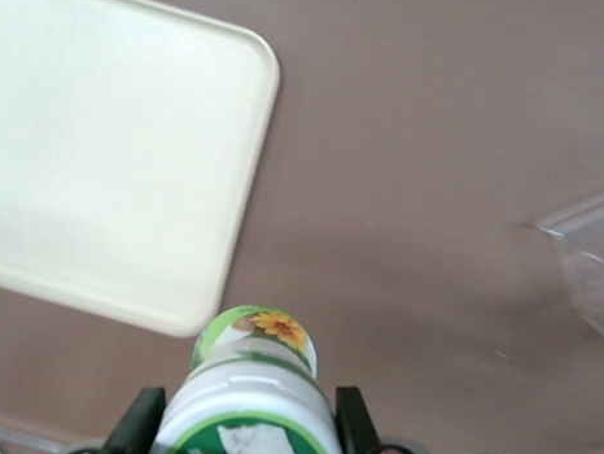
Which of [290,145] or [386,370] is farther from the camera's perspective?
[386,370]

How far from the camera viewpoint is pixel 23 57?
40.1cm

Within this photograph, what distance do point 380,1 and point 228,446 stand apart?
1.194 ft

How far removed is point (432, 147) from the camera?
420 mm

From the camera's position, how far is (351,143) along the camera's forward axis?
41.9 cm

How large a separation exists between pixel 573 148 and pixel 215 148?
297 mm

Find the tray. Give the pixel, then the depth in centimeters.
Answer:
[43,156], 41.9 centimeters

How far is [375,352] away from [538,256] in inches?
6.57

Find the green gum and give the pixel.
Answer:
[248,414]

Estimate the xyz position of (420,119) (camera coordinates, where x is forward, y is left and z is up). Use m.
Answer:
(0.415, -0.097, 0.088)

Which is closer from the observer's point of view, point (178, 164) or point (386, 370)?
point (178, 164)

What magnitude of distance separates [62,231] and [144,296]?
0.302 ft

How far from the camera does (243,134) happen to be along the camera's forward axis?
0.415 m

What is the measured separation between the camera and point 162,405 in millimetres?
142

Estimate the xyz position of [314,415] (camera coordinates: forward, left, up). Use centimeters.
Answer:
(13.0, -0.3, -5.0)

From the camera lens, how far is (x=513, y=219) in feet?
1.425

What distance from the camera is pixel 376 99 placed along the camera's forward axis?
41.1cm

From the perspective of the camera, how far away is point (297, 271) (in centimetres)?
44.5
